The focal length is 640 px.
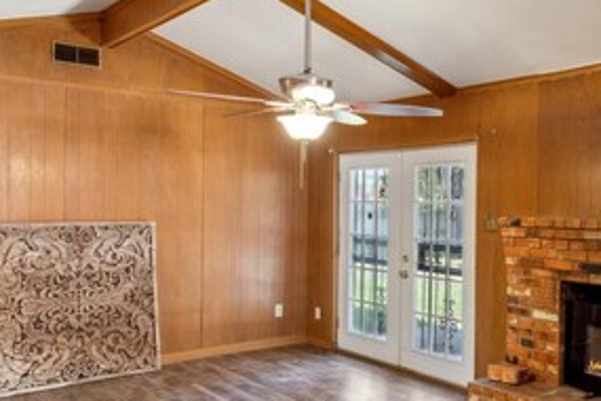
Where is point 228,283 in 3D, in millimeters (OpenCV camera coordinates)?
(-707, 855, 6668)

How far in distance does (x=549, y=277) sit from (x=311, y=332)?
3.28 m

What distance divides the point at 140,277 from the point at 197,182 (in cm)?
108

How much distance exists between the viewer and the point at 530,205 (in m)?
4.89

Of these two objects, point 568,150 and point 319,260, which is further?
point 319,260

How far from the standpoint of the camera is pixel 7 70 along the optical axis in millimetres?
5524

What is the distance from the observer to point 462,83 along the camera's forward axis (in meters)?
5.41

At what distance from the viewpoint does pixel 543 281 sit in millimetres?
4501

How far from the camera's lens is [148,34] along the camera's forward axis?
6.16 metres

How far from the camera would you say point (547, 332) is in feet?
14.6

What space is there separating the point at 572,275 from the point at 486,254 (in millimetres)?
997

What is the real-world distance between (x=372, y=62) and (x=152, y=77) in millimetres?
2111

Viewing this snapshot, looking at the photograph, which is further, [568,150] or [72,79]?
[72,79]

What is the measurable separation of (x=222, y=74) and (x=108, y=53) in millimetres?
1135

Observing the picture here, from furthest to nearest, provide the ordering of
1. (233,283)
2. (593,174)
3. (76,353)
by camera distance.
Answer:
(233,283), (76,353), (593,174)

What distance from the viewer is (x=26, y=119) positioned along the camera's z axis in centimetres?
561

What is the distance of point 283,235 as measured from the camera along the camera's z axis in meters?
7.06

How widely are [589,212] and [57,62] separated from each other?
451 cm

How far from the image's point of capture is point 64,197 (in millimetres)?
5771

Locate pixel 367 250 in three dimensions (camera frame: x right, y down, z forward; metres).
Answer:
(0.71, 0.51, 6.51)

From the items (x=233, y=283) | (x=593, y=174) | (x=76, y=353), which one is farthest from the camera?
(x=233, y=283)

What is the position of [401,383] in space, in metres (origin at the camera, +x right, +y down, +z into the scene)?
(0.91, 1.62, 5.64)

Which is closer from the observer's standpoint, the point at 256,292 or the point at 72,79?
the point at 72,79
